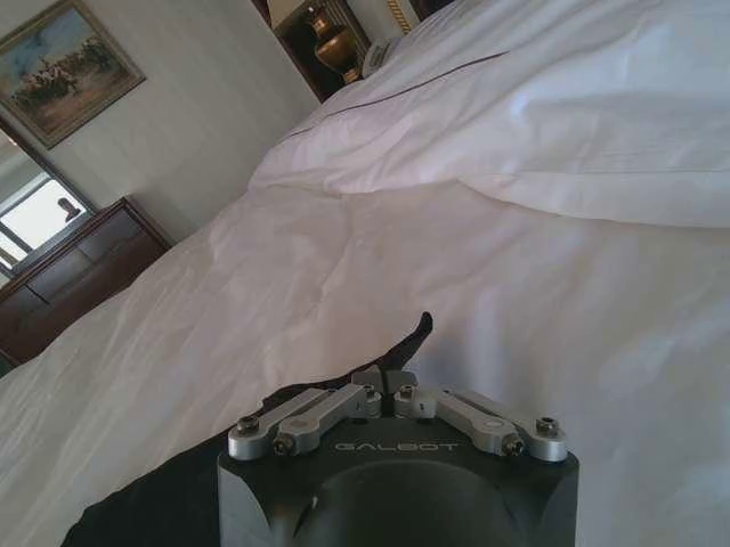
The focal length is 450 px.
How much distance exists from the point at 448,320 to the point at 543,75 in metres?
0.203

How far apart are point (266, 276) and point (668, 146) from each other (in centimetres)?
48.6

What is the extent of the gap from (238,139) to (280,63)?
25.11 inches

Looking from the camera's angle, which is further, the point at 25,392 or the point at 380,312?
the point at 25,392

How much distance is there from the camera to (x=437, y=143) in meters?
0.457

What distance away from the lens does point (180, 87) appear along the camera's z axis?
3.043m

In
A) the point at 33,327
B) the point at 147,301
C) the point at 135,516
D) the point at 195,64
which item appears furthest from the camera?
the point at 195,64

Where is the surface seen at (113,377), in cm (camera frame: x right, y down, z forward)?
(-37.7, 15.4, 67.7)

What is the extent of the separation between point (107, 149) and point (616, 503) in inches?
135.11

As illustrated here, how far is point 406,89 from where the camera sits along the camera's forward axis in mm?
637

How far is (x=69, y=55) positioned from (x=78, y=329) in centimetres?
243.5

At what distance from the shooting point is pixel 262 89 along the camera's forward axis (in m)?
3.247

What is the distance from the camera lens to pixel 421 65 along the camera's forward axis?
66.0 centimetres

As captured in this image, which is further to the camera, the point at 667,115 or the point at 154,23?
the point at 154,23

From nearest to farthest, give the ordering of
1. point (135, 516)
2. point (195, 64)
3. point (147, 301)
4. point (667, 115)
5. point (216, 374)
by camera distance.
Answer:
point (667, 115) < point (135, 516) < point (216, 374) < point (147, 301) < point (195, 64)

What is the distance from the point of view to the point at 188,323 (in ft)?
2.135

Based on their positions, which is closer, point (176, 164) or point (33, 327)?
point (33, 327)

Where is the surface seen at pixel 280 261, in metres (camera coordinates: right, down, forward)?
(-0.112, -0.021, 0.625)

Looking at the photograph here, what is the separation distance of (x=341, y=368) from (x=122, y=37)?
3.371 metres

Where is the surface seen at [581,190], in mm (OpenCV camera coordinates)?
(146, -57, 295)

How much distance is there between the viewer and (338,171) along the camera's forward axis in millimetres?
837

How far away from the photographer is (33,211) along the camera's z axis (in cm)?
283.2

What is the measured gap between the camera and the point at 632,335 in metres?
0.216
